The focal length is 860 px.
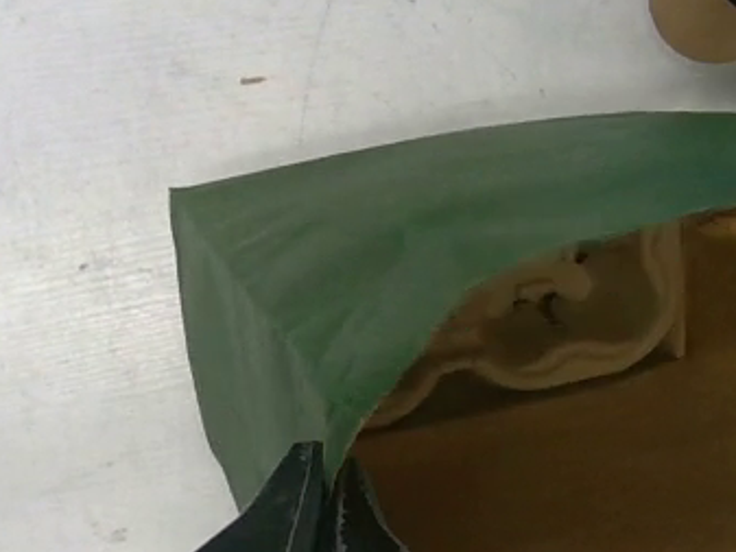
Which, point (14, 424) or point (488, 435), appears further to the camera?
point (14, 424)

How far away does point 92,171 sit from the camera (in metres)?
0.422

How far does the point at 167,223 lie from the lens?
0.422 metres

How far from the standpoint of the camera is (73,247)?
0.416 m

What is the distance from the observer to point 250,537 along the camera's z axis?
98 millimetres

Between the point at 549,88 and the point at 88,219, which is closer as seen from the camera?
the point at 88,219

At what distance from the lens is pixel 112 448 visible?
15.93 inches

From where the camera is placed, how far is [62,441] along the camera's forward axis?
1.321ft

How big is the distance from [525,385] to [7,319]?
0.805 feet

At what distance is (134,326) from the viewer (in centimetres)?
41.4

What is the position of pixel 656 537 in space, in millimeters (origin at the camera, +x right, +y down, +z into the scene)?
(96, 87, 280)

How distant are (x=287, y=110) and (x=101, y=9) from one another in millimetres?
103

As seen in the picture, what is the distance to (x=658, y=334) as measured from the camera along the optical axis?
1.098ft

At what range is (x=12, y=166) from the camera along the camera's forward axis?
1.373 feet

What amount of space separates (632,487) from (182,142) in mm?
264

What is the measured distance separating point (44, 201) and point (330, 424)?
1.079 feet

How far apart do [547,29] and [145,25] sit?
0.662ft

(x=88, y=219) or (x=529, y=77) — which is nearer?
(x=88, y=219)

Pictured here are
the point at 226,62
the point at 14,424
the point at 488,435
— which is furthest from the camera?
the point at 226,62

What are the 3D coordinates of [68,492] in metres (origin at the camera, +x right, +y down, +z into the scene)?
(-0.143, 0.103, 0.400)

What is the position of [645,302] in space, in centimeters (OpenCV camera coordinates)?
(10.7, 1.0, 33.2)

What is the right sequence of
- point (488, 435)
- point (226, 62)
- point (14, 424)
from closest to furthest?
point (488, 435)
point (14, 424)
point (226, 62)

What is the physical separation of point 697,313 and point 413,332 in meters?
0.209
